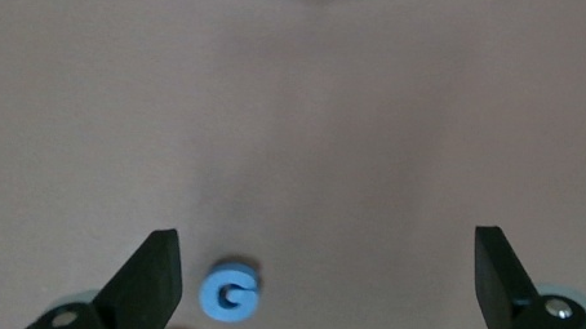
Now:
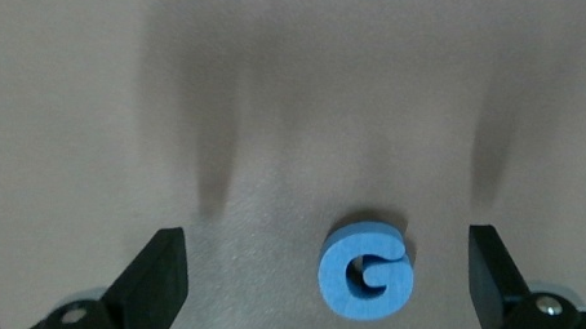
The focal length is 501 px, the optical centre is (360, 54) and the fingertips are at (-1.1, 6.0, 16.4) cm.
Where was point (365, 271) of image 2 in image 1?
[229, 293]
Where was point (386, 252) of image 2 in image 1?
[243, 283]
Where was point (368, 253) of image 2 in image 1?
[232, 282]
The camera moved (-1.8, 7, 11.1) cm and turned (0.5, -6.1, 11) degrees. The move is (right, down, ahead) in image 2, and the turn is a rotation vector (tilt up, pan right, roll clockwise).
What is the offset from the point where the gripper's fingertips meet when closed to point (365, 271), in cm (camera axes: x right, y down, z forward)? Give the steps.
In image 1: (229, 293)
Lens distortion: small
Without the rotation = (229, 293) rotated by (-0.5, 6.1, -11) degrees = (331, 310)
Shift in y = 310 - 271 = 39 px
Pixels from centre = 310 - 54 = 256 px
Depth = (focal length * move down - pixels from centre * move ahead) / shift = (501 * 7 - 256 * 11.1) / 39 = (3507 - 2841.6) / 39 = 665.4 / 39 = 17.1 cm
Right of the camera = (x - centre x) * depth / focal length = (365 - 360) * 17.1 / 501 = 0.2 cm
Down from the camera = (y - centre y) * depth / focal length = (271 - 54) * 17.1 / 501 = 7.4 cm
From the fingertips = (right, down, depth) - fingertips = (0.2, 7.4, 17.1) - (-1.1, 6.0, 16.4) = (1.3, 1.4, 0.7) cm
Would the fingertips close on that exact spot? maybe
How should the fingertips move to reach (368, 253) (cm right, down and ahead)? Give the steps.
In image 1: (232, 282)
Lens distortion: too large to triangulate
Estimated depth ≈ 16.4 cm
Right of the camera = (x - centre x) * depth / focal length = (368 - 360) * 16.4 / 501 = 0.3 cm
Down from the camera = (y - centre y) * depth / focal length = (253 - 54) * 16.4 / 501 = 6.5 cm
From the fingertips = (right, down, depth) - fingertips = (0.3, 6.5, 16.4) - (-1.1, 6.0, 16.4) = (1.4, 0.5, 0.0) cm
Would the fingertips close on that exact spot? yes
